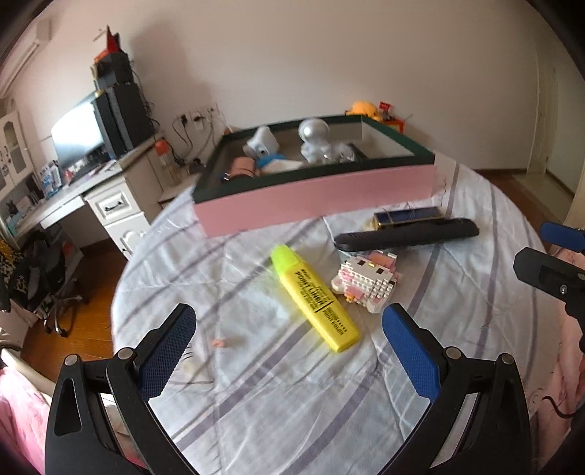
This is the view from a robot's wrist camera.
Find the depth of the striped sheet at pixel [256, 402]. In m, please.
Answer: 0.110 m.
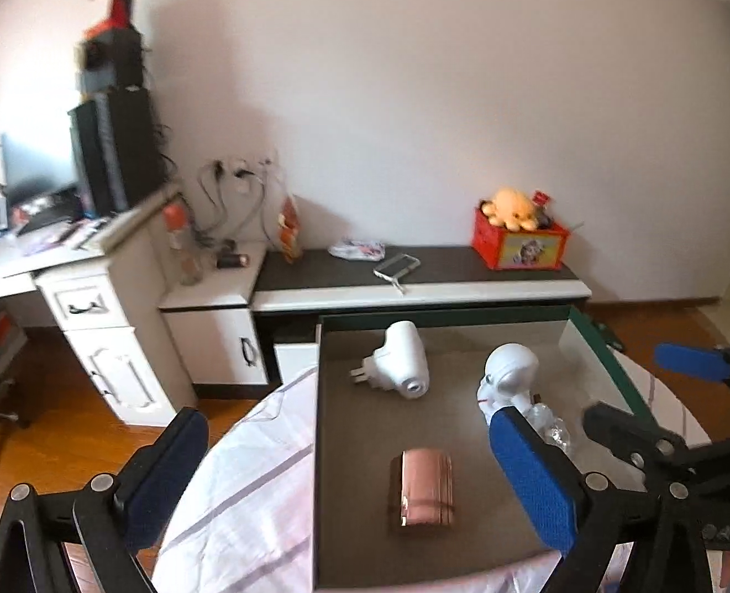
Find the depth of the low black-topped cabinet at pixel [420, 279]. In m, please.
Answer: 1.065 m.
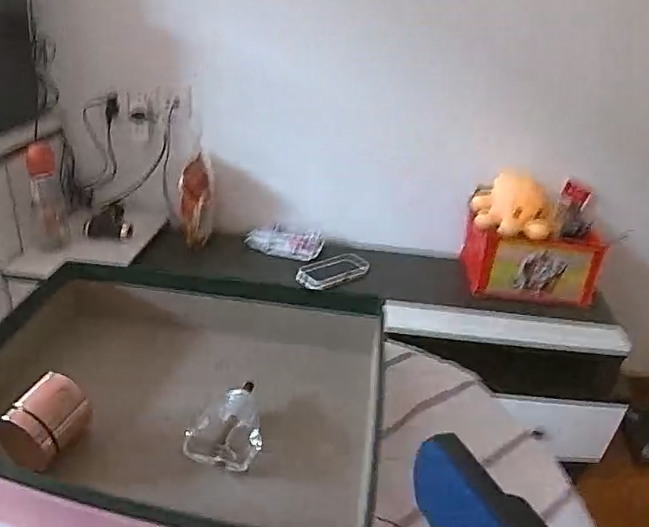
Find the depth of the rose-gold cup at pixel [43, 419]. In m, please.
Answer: 0.273 m.
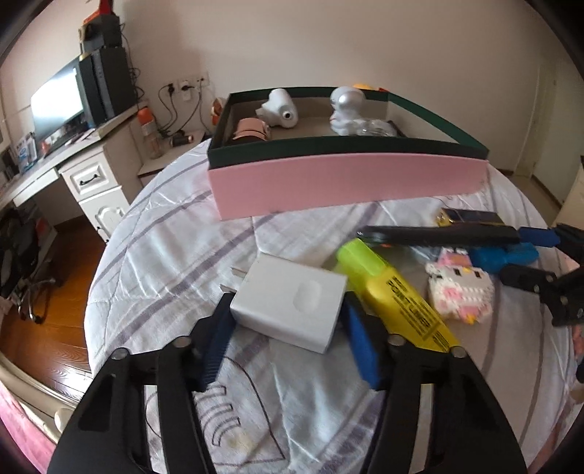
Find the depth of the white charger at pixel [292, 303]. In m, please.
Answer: 0.099 m.
